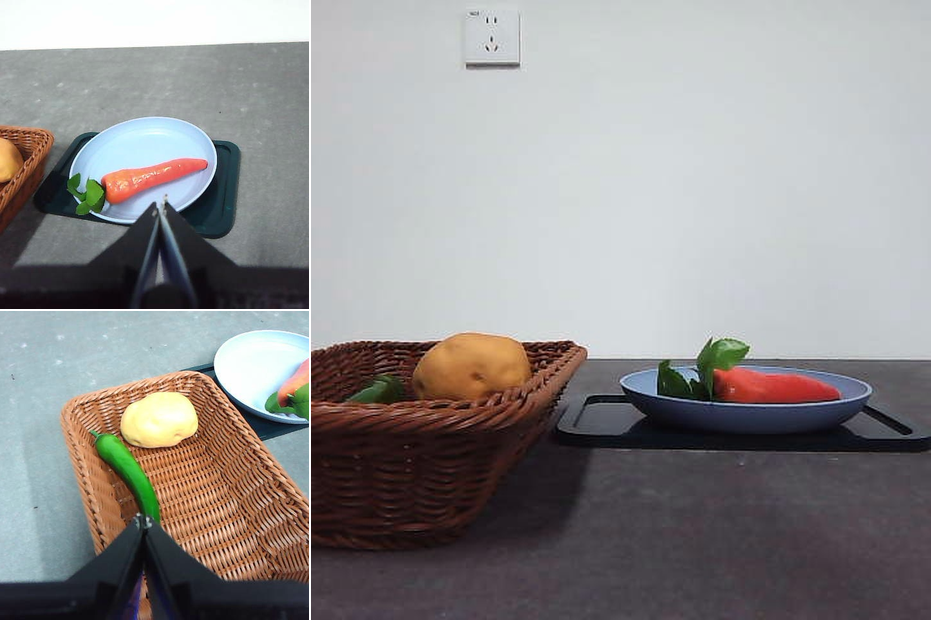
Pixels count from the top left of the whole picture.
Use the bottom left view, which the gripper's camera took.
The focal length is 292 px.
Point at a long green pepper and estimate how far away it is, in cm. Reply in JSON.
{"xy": [125, 468], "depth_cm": 32.3}
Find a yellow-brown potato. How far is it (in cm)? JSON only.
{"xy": [159, 420], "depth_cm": 32.9}
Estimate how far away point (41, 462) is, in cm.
38.1
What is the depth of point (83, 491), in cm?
28.5
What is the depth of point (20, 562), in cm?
30.6
